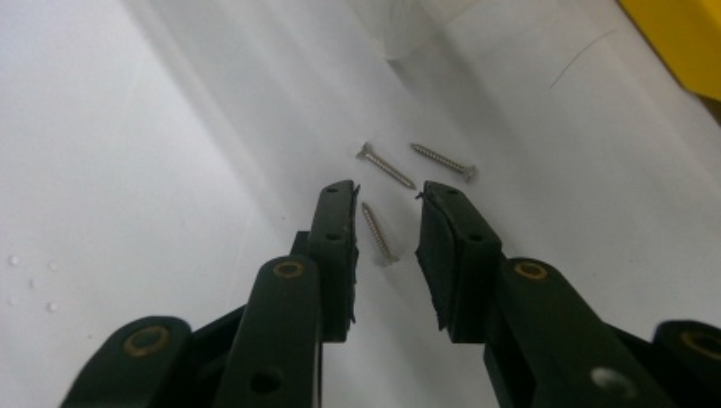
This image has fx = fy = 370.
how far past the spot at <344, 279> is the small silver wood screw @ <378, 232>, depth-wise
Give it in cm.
5.7
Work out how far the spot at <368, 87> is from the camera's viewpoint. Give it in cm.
13.7
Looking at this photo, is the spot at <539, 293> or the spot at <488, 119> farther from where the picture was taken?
spot at <488, 119>
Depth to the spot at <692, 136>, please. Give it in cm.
13.5
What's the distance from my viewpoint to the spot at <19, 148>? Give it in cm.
13.7
